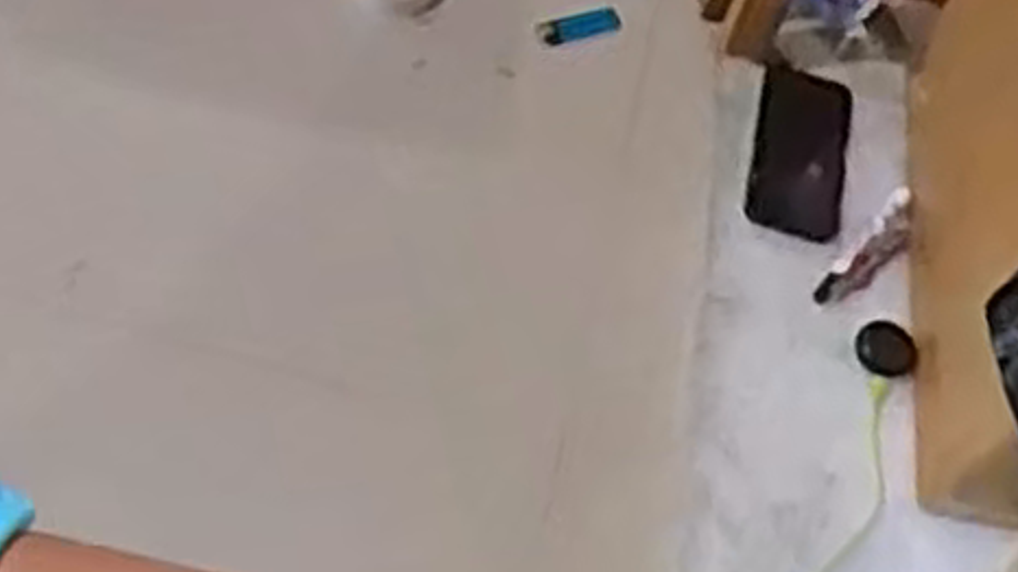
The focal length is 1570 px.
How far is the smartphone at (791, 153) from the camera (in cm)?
139.6
